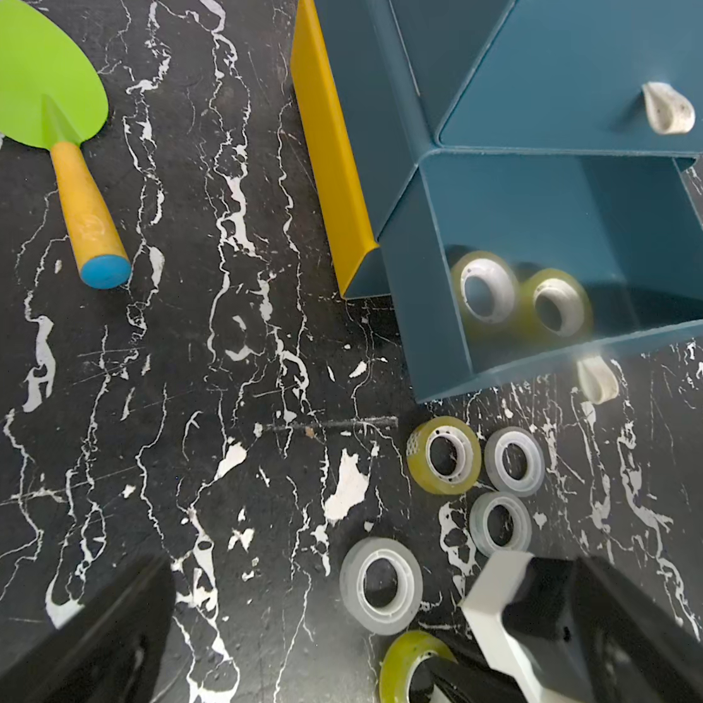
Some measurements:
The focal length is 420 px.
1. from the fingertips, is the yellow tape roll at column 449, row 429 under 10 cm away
nope
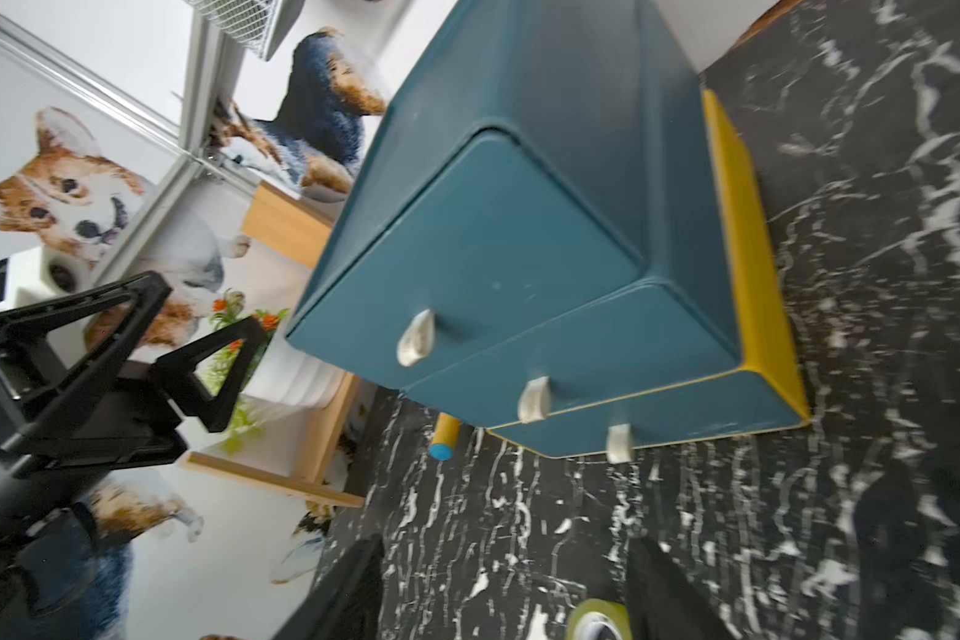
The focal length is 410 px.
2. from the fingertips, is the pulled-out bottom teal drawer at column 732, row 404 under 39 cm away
yep
